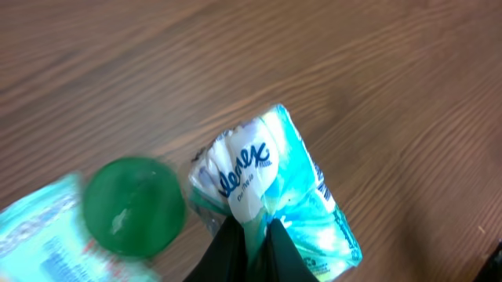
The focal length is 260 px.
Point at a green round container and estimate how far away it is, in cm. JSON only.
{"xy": [133, 204], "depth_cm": 16.0}
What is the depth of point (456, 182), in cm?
37.4
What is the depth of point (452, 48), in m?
0.43
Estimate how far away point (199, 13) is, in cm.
29.3
